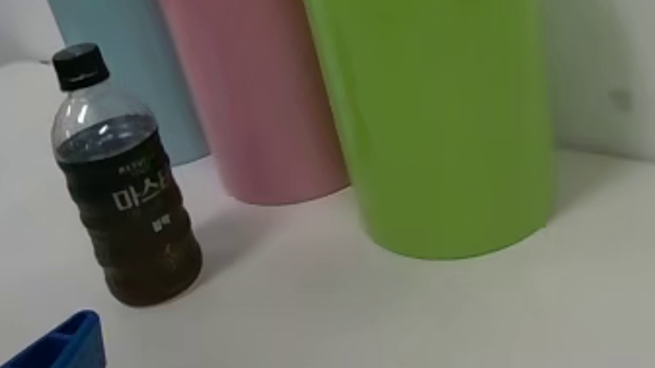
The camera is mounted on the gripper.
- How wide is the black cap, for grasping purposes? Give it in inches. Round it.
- around 1 inch
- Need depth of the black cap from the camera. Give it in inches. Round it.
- around 19 inches
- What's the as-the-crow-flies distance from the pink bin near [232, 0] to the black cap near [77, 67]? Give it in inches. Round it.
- around 5 inches
